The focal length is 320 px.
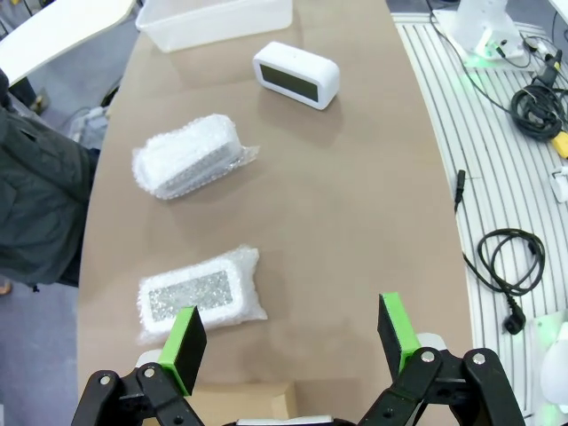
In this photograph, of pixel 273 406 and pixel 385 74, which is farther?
pixel 385 74

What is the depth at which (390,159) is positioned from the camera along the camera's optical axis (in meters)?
0.453

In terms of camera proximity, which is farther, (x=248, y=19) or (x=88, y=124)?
(x=88, y=124)

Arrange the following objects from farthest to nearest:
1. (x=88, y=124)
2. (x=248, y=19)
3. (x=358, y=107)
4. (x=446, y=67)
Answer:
(x=88, y=124), (x=446, y=67), (x=248, y=19), (x=358, y=107)

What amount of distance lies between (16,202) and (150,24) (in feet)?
1.403

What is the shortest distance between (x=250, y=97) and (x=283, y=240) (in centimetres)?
26.4

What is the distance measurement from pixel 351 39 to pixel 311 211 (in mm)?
360

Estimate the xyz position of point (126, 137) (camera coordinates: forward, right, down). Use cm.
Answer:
(54.8, -30.3, -15.4)

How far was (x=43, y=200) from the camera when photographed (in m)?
0.518

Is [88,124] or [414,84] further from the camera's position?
[88,124]

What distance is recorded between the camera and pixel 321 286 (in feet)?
1.343

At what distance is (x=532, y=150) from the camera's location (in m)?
0.554

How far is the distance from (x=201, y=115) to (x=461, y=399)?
54.9cm

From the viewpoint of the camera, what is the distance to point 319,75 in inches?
17.08

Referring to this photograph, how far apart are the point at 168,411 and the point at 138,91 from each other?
658 millimetres

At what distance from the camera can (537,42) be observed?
0.656 meters

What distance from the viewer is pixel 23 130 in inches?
18.65

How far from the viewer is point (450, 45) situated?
67.9 cm

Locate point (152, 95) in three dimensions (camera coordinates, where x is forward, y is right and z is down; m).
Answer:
(0.573, -0.267, -0.245)

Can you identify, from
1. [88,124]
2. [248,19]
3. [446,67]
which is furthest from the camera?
[88,124]

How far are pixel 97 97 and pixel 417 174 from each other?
2.350 metres

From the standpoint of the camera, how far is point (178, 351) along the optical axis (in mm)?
110

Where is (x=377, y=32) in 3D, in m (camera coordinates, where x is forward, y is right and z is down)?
(0.544, 0.179, -0.366)
